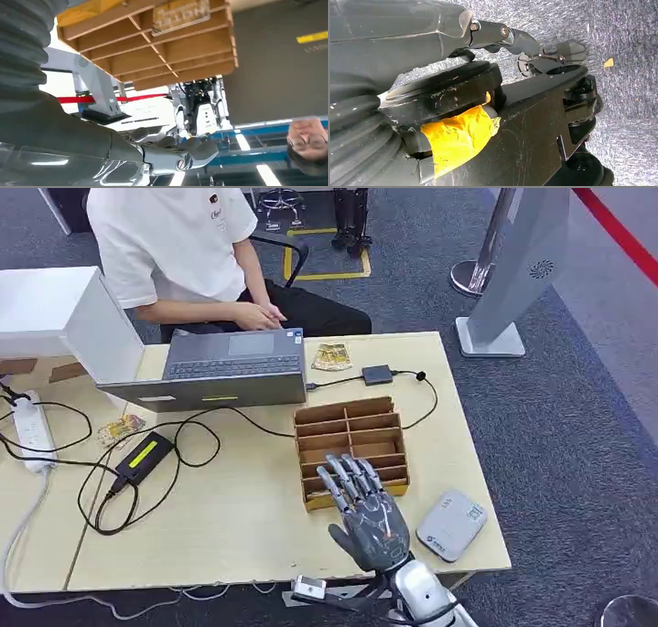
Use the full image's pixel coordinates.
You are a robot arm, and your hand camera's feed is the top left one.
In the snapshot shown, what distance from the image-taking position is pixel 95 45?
0.250 metres

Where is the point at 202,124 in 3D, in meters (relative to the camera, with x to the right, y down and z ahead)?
(0.449, 0.365, 2.102)

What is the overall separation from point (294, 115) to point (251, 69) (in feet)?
0.334

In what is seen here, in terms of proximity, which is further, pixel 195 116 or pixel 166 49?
pixel 195 116

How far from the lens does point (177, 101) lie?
2155mm

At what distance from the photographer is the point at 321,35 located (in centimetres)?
29.9

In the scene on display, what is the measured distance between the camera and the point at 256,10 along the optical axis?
36.4cm

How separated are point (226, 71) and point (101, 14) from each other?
201mm

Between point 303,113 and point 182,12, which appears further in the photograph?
point 303,113

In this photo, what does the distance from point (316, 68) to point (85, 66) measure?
1.483 m

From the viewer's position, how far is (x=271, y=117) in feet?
0.931

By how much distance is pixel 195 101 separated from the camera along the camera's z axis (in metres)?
2.190

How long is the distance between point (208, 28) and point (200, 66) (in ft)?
0.324

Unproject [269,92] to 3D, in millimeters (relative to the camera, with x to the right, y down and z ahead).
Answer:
(178, -1, 298)

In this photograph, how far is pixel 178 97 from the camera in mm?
2179

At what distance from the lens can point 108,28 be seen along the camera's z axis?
245mm

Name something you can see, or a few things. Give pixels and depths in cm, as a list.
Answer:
- card (181, 12): 16.4 cm

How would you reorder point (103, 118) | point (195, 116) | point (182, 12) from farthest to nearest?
point (195, 116)
point (103, 118)
point (182, 12)
